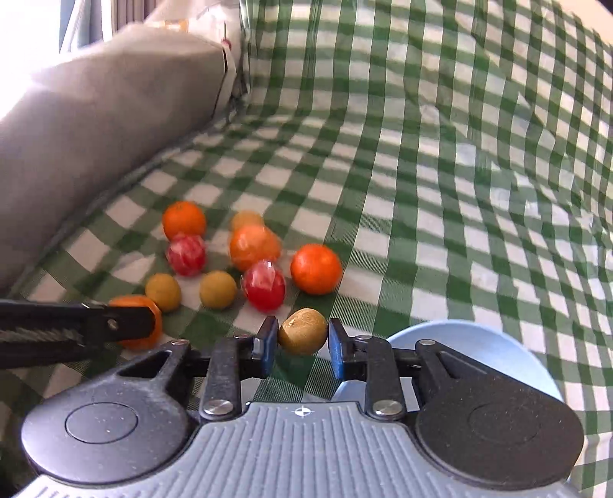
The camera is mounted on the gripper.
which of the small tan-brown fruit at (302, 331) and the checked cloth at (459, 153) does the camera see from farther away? Comparing the small tan-brown fruit at (302, 331) with the checked cloth at (459, 153), the object at greater depth is the checked cloth.
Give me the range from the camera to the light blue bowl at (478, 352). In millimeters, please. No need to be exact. The depth at the light blue bowl at (478, 352) is 174 millimeters.
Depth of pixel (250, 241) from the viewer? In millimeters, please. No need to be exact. Pixel (250, 241) lies at roughly 203 millimeters from the camera.
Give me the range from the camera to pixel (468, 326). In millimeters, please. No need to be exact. The range from the camera to pixel (468, 326) is 175 millimeters.
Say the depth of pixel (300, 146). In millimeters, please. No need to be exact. Pixel (300, 146) lies at roughly 375 millimeters from the camera.
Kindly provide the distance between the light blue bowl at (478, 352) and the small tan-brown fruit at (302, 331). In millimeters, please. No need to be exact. The distance from the light blue bowl at (478, 352) to the small tan-brown fruit at (302, 331) is 144 millimeters.
